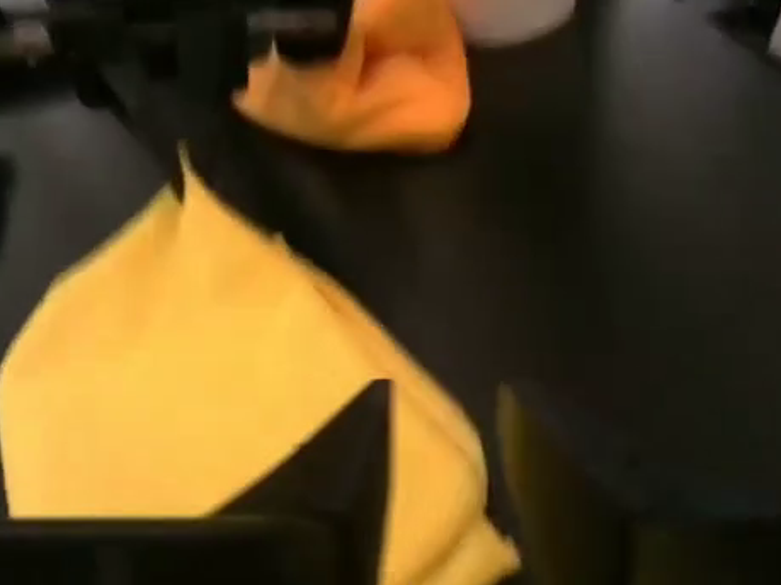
**Tell me the sideways distance I'd have to cover to line up with the yellow towel at pixel (196,349). (in meters)**
left 0.100 metres

**Moving forward 0.07 metres along where it's aimed, does the hand stay short of the yellow towel at pixel (196,349)? Return a boolean.**
true

